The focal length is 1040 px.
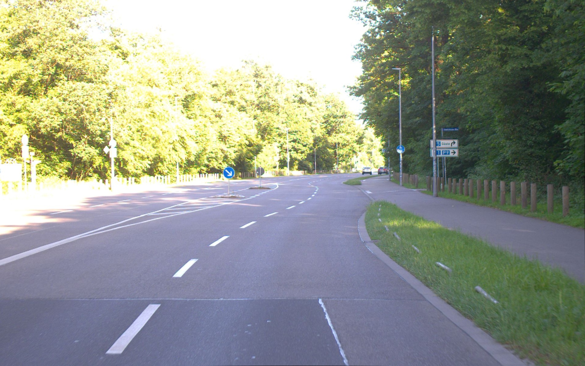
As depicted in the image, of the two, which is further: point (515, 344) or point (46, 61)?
point (46, 61)

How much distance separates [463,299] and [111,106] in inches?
2319

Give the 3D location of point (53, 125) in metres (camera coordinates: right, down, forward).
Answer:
(-15.13, -3.39, 66.59)

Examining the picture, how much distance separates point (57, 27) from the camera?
2738 inches

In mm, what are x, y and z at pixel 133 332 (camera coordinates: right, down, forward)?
(-1467, 1418, 9734)

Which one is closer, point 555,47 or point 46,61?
point 555,47

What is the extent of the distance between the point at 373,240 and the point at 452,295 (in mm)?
9988

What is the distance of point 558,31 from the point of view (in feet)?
117

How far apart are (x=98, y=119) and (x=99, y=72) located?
3.25 meters

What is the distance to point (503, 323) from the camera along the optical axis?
9.67 meters

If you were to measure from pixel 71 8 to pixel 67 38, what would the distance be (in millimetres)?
3945

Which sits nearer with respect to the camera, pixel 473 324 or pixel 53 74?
pixel 473 324

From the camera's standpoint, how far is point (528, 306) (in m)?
10.3

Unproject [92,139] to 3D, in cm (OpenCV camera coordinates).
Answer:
(-1362, -270, 7173)

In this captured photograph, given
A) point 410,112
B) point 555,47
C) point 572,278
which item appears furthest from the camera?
point 410,112

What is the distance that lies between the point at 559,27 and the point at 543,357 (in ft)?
91.7

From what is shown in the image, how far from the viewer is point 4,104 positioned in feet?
194

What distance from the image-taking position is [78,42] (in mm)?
68377

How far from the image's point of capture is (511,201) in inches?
1365

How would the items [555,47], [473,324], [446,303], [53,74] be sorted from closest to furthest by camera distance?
[473,324]
[446,303]
[555,47]
[53,74]

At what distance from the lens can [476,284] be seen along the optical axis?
12.4m

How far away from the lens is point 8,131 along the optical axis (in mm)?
69421

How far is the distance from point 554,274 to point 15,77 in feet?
201
